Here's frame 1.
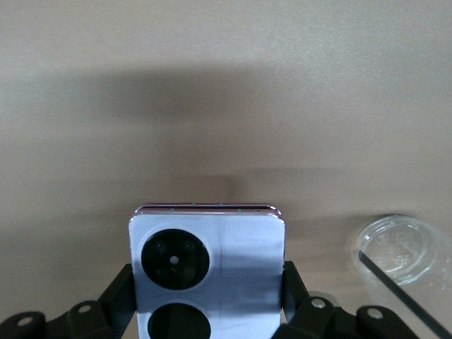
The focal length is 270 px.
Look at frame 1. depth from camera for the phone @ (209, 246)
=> Approx. 12.8 centimeters.
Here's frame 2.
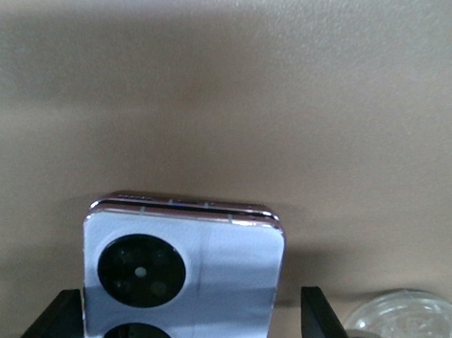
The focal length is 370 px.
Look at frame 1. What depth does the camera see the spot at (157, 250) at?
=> Approx. 12.8 centimeters.
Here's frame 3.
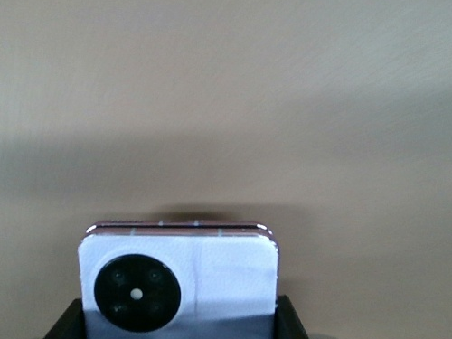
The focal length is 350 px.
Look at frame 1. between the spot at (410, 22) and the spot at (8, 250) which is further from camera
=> The spot at (8, 250).
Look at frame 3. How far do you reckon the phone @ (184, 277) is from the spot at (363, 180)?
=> Approx. 9.7 centimeters.
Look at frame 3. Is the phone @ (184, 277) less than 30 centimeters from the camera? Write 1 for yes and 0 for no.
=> 1
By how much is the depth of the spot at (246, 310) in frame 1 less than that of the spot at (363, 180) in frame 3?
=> 3.3 centimeters.
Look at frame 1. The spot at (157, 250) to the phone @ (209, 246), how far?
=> Approx. 2.5 centimeters.
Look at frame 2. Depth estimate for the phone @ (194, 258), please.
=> Approx. 13.7 centimeters.
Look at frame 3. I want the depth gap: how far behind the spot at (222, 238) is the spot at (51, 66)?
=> Approx. 3.8 centimeters.
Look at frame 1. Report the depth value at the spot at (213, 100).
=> Approx. 17.5 centimeters.
